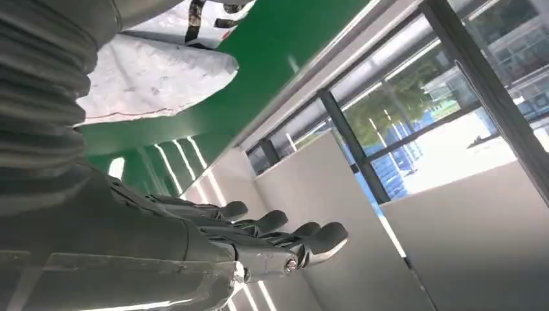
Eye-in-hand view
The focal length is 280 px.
d_depth(the surface at [373, 223], the surface at [366, 37]) = 0.53 metres
camera proximity the surface at [361, 277] vs the surface at [521, 122] = the surface at [521, 122]
camera range to the surface at [100, 80] = 0.36 metres
dist the surface at [361, 277] to the surface at [520, 54] = 2.72 metres
the surface at [520, 54] distance from viewpoint = 2.11 metres
the surface at [352, 148] distance from viewpoint = 3.22 metres
